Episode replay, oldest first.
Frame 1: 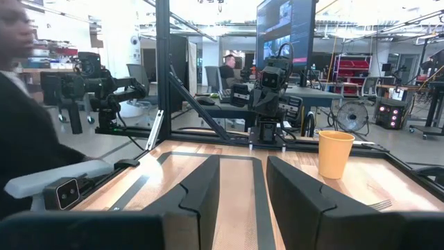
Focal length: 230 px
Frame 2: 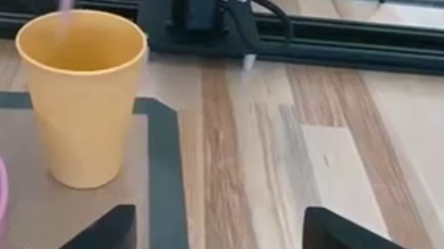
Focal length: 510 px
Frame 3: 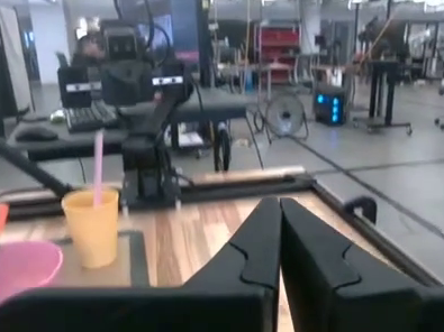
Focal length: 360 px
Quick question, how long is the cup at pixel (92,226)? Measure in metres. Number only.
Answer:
0.117
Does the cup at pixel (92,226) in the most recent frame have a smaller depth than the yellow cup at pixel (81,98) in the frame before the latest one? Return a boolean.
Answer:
False
